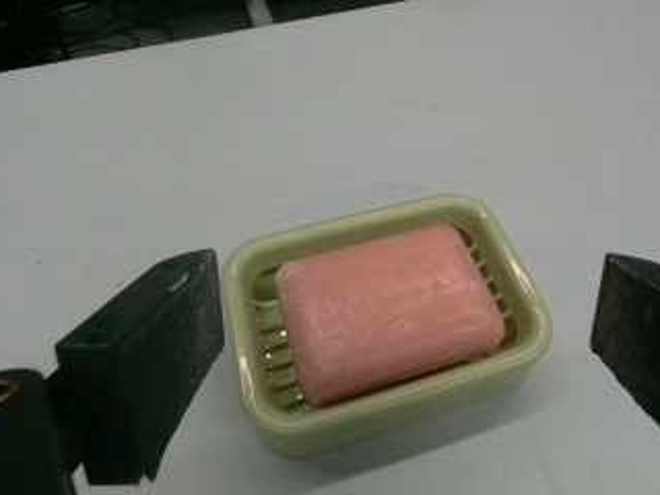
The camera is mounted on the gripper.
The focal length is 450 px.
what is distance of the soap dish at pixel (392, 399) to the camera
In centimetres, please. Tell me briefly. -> Roughly 15.5 centimetres.
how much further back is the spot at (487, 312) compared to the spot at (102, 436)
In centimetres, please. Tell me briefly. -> The spot at (487, 312) is 9.1 centimetres farther back.
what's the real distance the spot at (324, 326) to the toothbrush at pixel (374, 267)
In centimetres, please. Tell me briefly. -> There isn't a toothbrush in this view.
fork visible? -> No.
